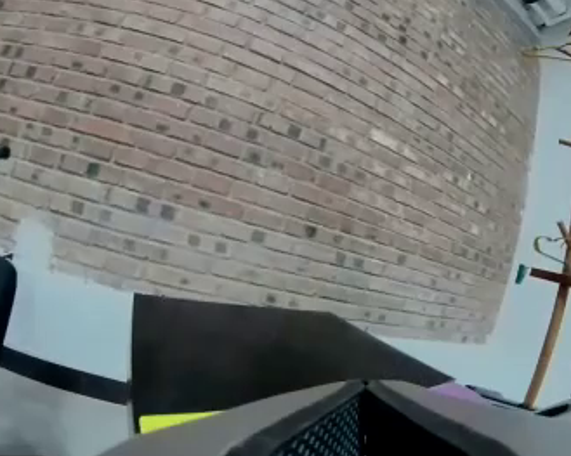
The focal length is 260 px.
How far is the surface at <498, 87> from the surface at <134, 300>?
Answer:
roughly 1.678 metres
How far is the surface at <403, 146> from the surface at <410, 146>?
Answer:
roughly 0.034 metres
How far is the surface at <460, 92> from the surface at <132, 274>?
Answer:
roughly 1.434 metres
Tell me: the surface at <134, 300> or the surface at <132, 274>, which is nearer the camera?
Answer:
the surface at <134, 300>
Say the depth of the surface at <460, 92>.
Answer:
roughly 0.951 metres
I want to know how far the surface at <207, 240> is from the camera.
Answer:
roughly 0.790 metres
Camera distance of the surface at <498, 87>?
Answer:
roughly 1.001 metres
